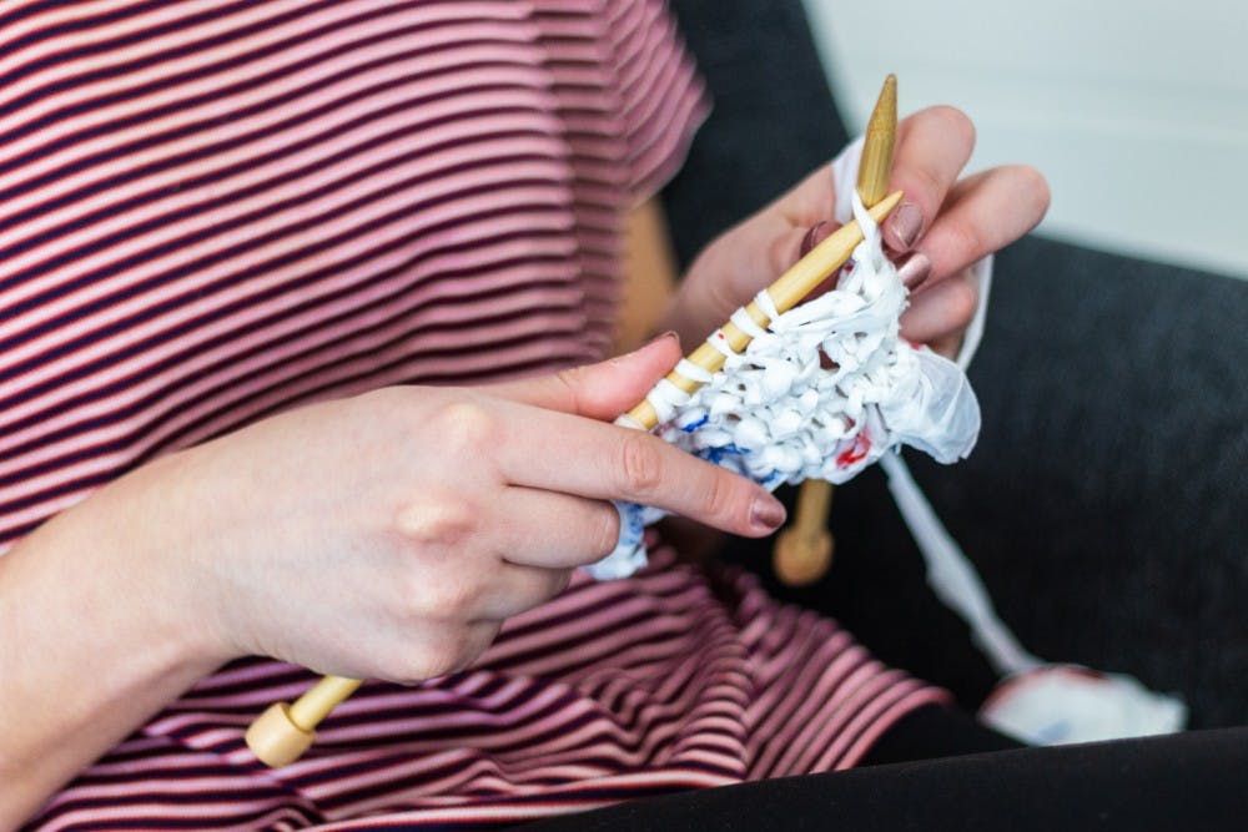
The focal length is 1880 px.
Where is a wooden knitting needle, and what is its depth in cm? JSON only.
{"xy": [790, 286], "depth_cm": 51.1}
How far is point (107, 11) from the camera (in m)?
0.556
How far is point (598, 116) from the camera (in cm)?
68.6
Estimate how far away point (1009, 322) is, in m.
0.676
